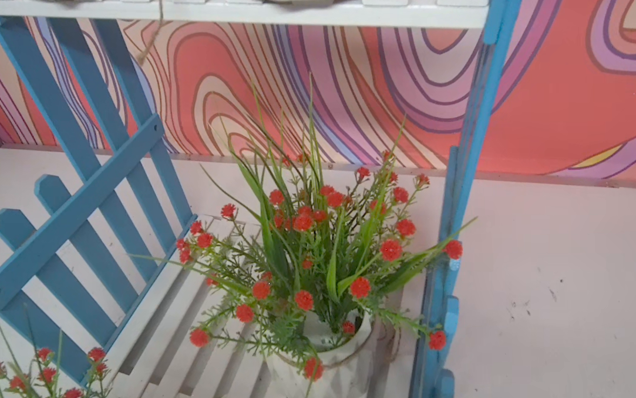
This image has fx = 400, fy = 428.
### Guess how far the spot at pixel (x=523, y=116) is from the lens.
It's 50 centimetres away.

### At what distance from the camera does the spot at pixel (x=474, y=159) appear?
Around 21 centimetres.

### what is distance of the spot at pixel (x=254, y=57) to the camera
About 52 centimetres from the camera.

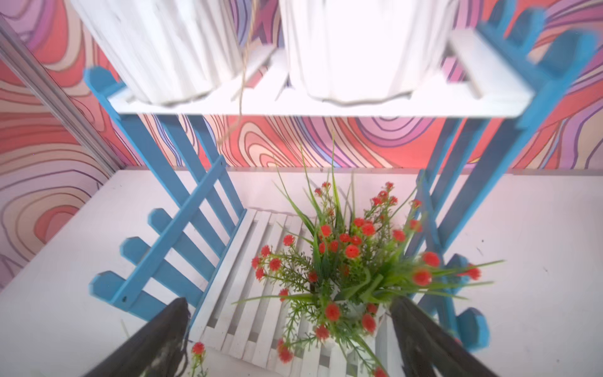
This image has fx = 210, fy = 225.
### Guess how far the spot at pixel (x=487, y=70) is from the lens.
It's 11 centimetres away.

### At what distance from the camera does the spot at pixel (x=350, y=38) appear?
Around 9 centimetres.

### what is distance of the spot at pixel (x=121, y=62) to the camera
About 14 centimetres from the camera.

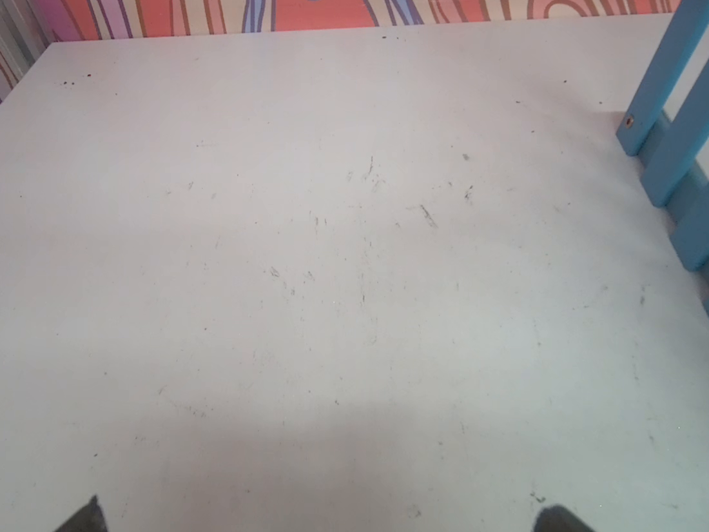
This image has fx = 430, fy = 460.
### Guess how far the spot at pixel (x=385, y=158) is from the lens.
It's 27 centimetres away.

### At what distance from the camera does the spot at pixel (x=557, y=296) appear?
Around 20 centimetres.

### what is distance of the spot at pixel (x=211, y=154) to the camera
About 27 centimetres from the camera.

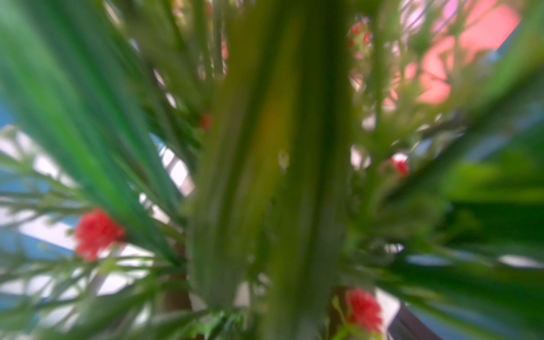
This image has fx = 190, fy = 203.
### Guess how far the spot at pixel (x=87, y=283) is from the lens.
It's 10 centimetres away.

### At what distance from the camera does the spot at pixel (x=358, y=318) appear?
Around 7 centimetres.

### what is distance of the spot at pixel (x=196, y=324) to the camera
About 8 centimetres from the camera.

